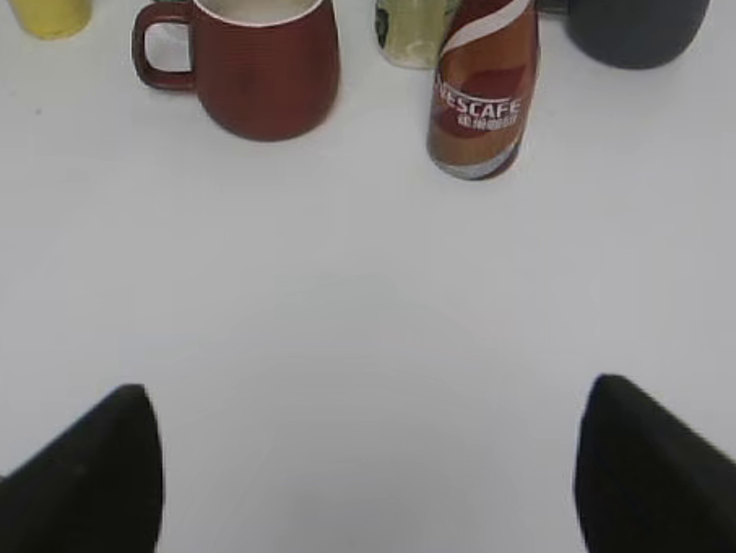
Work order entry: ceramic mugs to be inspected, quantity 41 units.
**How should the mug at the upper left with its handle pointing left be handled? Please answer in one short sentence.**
Keep it upright and move it slowly, as it may contain liquid.

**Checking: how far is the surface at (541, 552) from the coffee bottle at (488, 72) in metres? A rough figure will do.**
0.24m

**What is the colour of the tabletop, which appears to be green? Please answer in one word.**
White

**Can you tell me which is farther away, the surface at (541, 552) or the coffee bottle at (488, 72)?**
the coffee bottle at (488, 72)

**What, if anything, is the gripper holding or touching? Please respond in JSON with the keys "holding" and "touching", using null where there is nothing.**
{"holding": null, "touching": null}

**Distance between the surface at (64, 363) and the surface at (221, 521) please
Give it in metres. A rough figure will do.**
0.12m

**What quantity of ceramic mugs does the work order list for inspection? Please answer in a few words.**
41 units

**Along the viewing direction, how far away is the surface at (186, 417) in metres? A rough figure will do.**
0.38m

